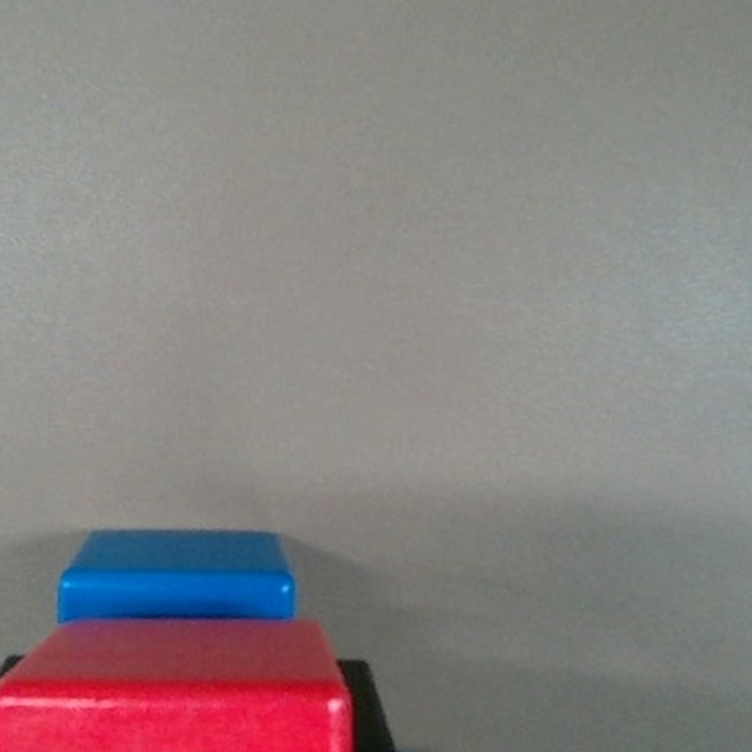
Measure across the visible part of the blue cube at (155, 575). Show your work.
True span ~ 4.9 cm
Edge pixels: (60, 577), (291, 574)
Span in the image = sqrt((291 - 60)**2 + (577 - 574)**2) = 231 px
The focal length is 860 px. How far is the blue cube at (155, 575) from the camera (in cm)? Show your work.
Depth = focal length * true span / span in the image = 860 * 4.9 / 231 = 18.2 cm
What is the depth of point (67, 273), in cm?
22.3
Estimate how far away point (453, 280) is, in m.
0.226
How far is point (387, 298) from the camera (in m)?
0.226
